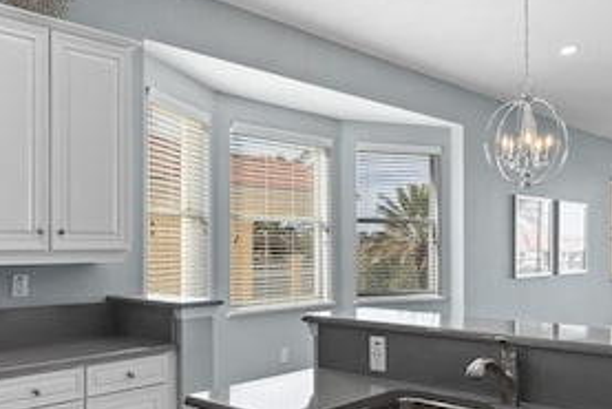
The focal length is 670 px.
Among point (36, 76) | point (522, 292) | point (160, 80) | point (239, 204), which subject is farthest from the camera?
point (522, 292)

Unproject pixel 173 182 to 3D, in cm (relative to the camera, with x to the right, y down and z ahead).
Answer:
(-87, -14, 462)

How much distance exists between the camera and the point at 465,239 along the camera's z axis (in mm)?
6317

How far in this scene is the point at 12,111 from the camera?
3.05 m

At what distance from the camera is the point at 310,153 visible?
5831 millimetres

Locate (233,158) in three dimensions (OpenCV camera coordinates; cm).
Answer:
(-53, -34, 521)

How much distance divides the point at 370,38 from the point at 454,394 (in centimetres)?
339

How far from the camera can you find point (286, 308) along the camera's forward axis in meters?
5.50

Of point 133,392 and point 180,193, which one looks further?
point 180,193

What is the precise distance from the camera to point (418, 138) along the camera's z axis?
6.30 metres

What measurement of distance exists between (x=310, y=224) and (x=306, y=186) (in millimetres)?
324

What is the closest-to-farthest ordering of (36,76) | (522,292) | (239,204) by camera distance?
(36,76) → (239,204) → (522,292)

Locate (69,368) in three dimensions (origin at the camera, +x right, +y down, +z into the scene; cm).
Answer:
(-100, 71, 296)

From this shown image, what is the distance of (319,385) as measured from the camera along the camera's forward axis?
2.28m

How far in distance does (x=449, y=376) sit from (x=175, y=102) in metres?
2.92

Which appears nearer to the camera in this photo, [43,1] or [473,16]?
[43,1]

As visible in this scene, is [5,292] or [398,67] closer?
[5,292]

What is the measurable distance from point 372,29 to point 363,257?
2.12 m

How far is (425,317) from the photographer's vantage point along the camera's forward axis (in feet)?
8.37

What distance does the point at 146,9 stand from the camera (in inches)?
153

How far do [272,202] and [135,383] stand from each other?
2517mm

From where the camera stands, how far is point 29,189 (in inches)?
122

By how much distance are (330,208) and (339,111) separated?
0.86 metres
